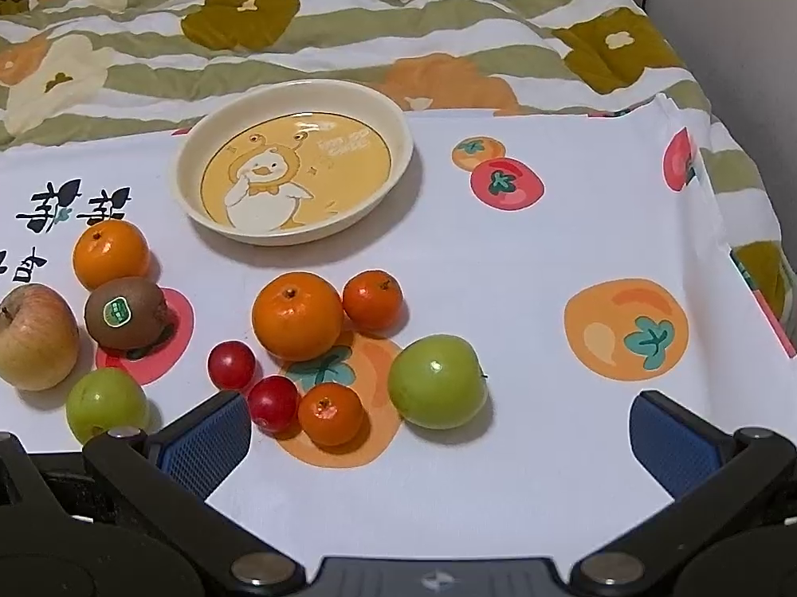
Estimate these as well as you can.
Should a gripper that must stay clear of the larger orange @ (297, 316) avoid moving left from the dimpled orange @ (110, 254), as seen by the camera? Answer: no
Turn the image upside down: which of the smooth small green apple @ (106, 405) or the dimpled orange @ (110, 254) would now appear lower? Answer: the dimpled orange
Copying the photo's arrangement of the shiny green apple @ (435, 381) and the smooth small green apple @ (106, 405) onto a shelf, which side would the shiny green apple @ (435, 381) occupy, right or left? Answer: right
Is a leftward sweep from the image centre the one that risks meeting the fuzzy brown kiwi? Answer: yes
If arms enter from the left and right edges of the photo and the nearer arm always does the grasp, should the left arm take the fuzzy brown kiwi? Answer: yes
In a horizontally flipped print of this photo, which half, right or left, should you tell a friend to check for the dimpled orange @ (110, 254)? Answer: right
